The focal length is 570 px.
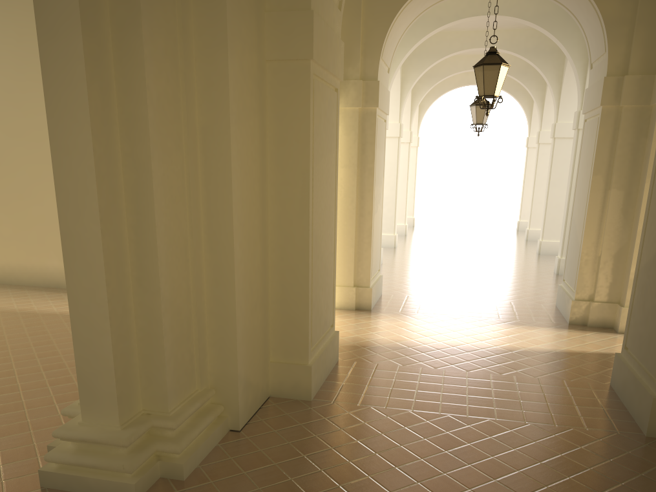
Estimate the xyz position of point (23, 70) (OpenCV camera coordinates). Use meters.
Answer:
(-5.92, -3.35, 11.67)

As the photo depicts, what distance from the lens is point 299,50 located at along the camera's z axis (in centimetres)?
586

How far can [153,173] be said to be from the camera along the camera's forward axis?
178 inches

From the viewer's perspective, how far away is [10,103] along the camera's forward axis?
1183 cm

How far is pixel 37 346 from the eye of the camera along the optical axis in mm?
8132

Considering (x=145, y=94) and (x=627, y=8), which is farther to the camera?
(x=627, y=8)

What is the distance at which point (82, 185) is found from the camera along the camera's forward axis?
425 cm

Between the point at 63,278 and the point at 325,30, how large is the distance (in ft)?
28.3

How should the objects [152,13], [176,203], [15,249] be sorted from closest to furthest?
[152,13]
[176,203]
[15,249]

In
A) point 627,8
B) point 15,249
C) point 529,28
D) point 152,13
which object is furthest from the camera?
point 529,28

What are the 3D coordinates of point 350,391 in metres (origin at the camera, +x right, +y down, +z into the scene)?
(0.27, 1.73, 6.59)

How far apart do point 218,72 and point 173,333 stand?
7.37 feet

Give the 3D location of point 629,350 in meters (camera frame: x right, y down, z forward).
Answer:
(3.58, 1.24, 6.62)

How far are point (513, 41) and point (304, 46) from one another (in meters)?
14.1

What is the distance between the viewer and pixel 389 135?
19.1 meters

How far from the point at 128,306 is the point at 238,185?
1.49 meters

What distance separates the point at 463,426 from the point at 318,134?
345cm

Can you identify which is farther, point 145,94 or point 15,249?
point 15,249

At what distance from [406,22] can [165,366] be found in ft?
27.6

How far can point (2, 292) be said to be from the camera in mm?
11647

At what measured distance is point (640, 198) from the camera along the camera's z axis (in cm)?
918

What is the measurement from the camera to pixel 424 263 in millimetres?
16275
